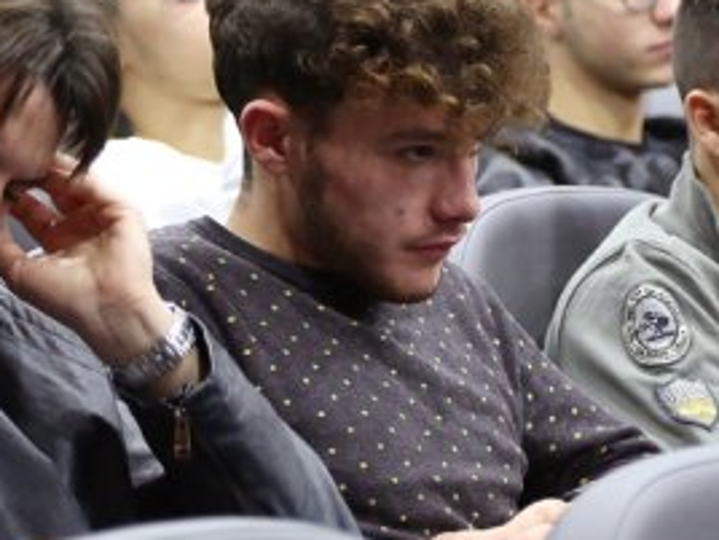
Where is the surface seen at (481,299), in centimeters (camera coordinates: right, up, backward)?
(11, -3, -419)

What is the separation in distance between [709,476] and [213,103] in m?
2.81

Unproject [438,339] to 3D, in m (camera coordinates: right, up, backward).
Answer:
(0.07, -0.06, -4.01)

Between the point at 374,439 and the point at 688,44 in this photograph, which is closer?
the point at 374,439

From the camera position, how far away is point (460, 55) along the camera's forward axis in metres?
3.84

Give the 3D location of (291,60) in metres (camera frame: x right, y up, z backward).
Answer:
(-0.06, 0.18, -3.93)

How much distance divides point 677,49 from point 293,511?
5.59ft

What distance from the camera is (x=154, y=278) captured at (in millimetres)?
3882

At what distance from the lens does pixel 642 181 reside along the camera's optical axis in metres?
6.41

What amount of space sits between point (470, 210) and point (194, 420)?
1.62 feet

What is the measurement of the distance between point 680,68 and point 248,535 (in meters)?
2.55

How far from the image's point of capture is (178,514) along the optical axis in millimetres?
3616

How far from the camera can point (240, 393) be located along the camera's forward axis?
3.47 m

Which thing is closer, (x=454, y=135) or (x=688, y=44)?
(x=454, y=135)

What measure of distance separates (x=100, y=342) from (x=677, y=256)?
48.0 inches

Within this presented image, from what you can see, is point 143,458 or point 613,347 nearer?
point 143,458

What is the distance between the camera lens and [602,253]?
4.65m

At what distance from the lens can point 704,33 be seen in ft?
16.3

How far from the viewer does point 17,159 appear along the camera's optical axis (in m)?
3.33

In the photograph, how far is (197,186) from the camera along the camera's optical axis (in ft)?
18.0

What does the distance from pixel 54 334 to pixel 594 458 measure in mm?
642
